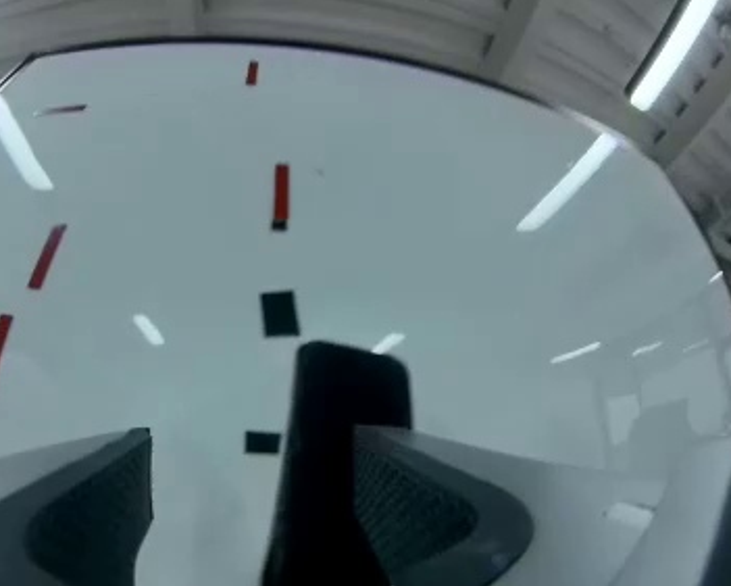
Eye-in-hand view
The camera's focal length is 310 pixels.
Input: What's the depth of the eraser at (332, 472) in this frame?
Output: 14.4 cm
Input: Give me the depth of the surface at (94, 274).
Output: 14.0 cm
Input: Tell me the distance from the camera to the surface at (119, 357).
Output: 12.8 cm
